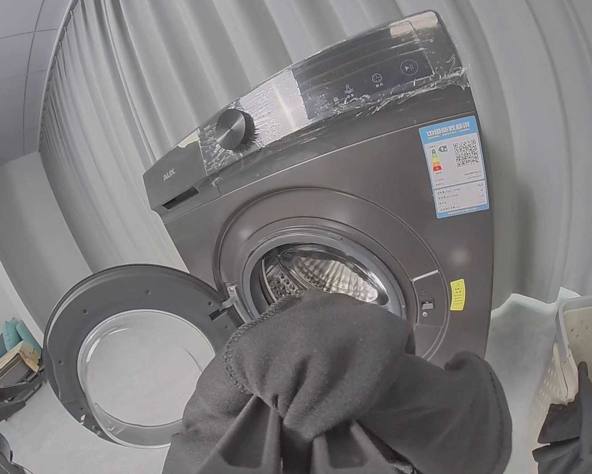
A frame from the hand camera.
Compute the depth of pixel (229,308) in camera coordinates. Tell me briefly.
Roughly 49.2 centimeters.

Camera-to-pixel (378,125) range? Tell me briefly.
Approximately 24.9 centimeters.

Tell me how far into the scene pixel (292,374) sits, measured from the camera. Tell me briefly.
Estimated at 6.6 centimeters.

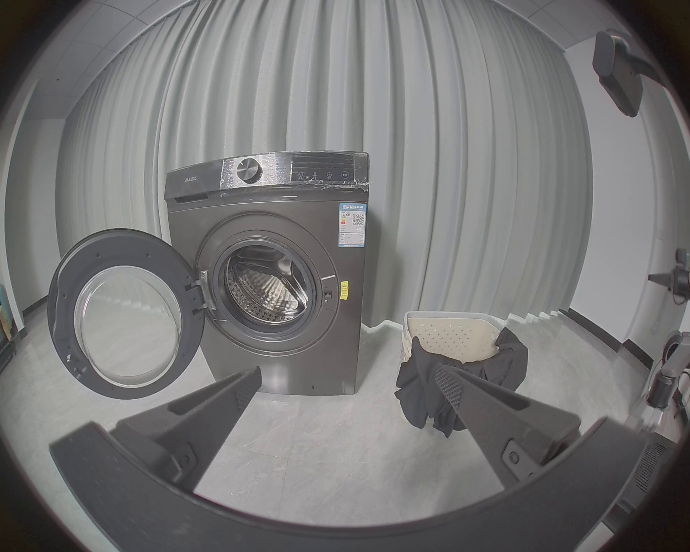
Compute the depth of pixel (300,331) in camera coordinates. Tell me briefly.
Roughly 56.0 centimeters.

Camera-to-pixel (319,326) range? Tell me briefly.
Approximately 55.6 centimeters.

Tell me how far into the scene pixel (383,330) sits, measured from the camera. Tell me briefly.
Estimated at 113.5 centimeters.

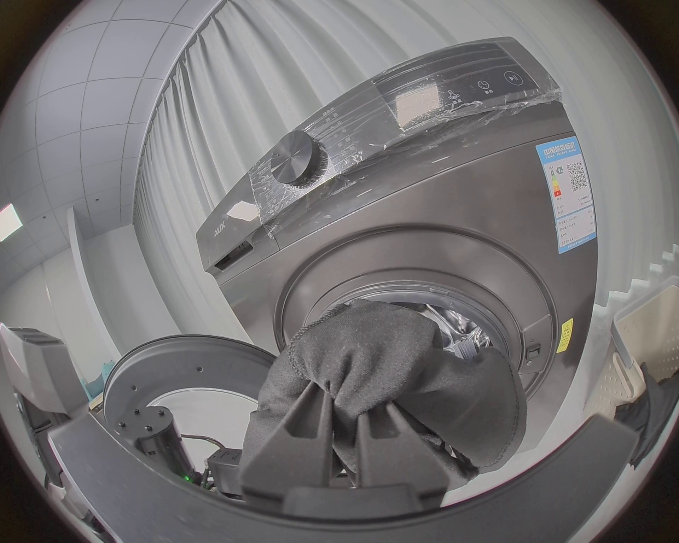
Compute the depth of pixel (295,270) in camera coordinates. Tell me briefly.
Roughly 24.4 centimeters.

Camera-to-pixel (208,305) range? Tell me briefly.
Approximately 156.4 centimeters.

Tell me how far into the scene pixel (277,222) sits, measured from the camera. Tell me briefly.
Estimated at 21.9 centimeters.

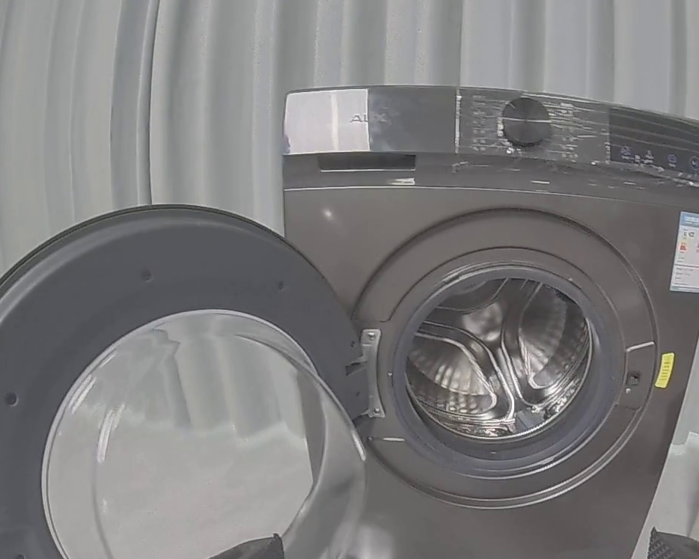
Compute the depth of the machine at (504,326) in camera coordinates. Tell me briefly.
Roughly 55.1 centimeters.

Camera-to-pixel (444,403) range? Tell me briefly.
Approximately 59.5 centimeters.

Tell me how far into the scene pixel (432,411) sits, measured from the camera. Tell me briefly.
Estimated at 59.7 centimeters.

